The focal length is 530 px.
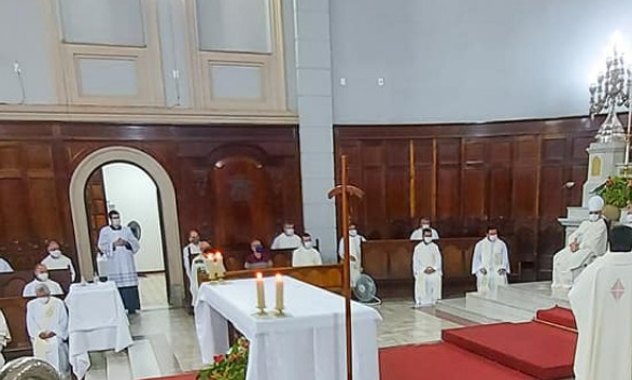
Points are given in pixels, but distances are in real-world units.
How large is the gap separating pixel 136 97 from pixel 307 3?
3.36m

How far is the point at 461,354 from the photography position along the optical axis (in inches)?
216

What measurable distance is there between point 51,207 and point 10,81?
1.99 meters

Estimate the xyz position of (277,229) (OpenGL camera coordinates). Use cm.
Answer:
(-70, -76, -986)

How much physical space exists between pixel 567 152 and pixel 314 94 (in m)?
4.80

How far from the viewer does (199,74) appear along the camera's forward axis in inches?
373

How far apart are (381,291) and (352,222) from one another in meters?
1.47

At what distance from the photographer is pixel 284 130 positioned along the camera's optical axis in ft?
32.3

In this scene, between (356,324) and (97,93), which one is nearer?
(356,324)

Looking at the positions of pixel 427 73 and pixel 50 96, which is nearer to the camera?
pixel 50 96

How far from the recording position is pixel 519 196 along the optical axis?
10.0 m

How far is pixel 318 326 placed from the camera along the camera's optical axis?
12.3ft

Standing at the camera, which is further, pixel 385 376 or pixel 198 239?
pixel 198 239

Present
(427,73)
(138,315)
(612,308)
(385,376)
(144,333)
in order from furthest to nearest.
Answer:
(427,73)
(138,315)
(144,333)
(385,376)
(612,308)

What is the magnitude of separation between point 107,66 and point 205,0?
6.59 feet

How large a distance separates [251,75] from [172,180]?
2314 mm

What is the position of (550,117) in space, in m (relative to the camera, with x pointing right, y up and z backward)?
(4.57, 1.38, -10.19)

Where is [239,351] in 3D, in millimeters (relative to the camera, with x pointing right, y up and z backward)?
(-583, -1246, -4004)

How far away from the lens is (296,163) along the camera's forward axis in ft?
32.5

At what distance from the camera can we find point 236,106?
9.66 meters

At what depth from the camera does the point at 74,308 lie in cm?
605

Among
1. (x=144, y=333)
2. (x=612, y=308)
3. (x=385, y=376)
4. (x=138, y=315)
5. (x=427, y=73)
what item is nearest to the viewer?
(x=612, y=308)

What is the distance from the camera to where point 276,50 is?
982cm
